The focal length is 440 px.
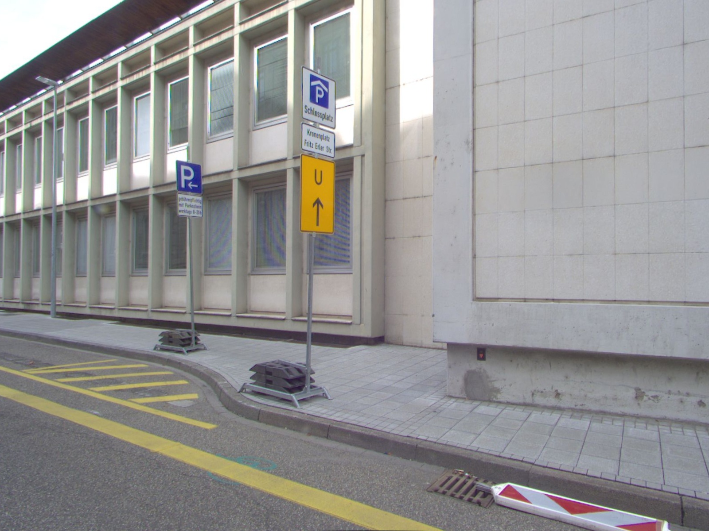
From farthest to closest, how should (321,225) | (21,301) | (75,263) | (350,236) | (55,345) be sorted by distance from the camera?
(21,301), (75,263), (55,345), (350,236), (321,225)

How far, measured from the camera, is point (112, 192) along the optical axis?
1592 cm

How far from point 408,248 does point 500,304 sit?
428cm

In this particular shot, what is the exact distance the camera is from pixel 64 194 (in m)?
18.0

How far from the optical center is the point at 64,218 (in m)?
17.2

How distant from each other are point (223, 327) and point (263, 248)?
2.36 meters

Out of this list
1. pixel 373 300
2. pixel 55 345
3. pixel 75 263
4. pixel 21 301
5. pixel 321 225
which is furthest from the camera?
pixel 21 301

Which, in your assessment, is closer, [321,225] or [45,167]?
[321,225]

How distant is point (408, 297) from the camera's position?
9197mm

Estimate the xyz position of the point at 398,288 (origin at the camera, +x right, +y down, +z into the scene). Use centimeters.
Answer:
(95, 47, 936)

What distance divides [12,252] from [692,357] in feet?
82.7

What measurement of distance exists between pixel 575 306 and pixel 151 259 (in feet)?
41.4

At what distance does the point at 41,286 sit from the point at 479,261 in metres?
20.2

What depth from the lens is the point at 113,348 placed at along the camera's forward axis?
384 inches

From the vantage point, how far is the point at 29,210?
19.2 m

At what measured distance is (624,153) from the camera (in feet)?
14.9

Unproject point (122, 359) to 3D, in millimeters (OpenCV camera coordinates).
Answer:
(-4731, 1842, 9024)

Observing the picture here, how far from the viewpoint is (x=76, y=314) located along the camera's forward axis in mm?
16929

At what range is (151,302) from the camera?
13.7 m

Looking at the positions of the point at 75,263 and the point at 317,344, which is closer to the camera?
the point at 317,344

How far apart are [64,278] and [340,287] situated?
12.9 m

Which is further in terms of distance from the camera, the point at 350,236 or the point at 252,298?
the point at 252,298

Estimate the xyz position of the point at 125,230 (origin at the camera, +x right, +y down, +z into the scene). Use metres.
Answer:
(-7.72, -1.14, 15.03)
